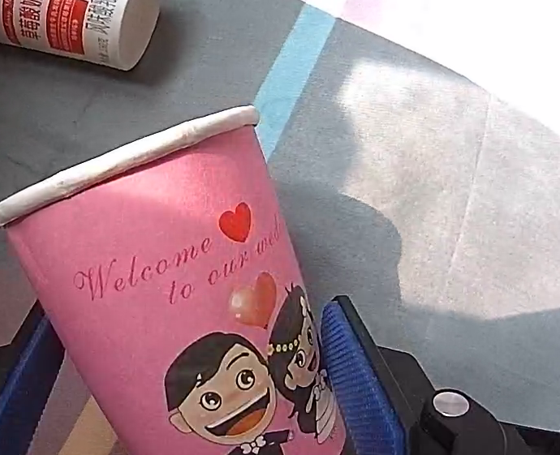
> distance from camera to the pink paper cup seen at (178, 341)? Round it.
It's roughly 4 inches from the lens.
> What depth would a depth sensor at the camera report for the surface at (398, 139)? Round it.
The camera is 7 inches from the surface at (398, 139).
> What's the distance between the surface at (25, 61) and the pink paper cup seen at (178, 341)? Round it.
Around 6 inches.
